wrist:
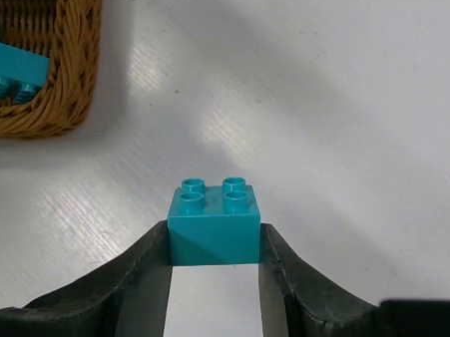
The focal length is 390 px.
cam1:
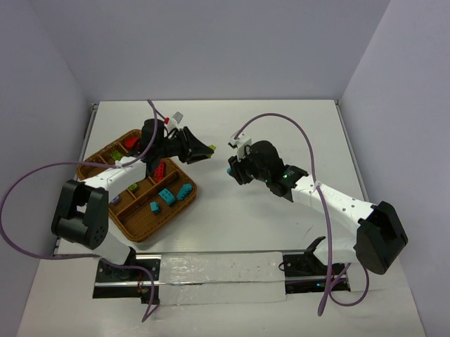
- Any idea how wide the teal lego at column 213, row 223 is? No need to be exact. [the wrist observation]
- 3 cm
